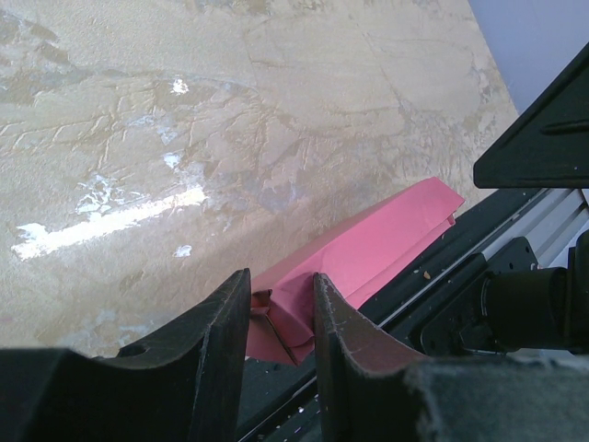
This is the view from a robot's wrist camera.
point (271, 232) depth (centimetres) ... 23
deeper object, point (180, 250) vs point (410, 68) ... point (410, 68)
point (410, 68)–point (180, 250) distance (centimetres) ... 28
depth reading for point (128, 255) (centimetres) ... 18
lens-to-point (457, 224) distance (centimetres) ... 35
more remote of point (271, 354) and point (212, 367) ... point (271, 354)
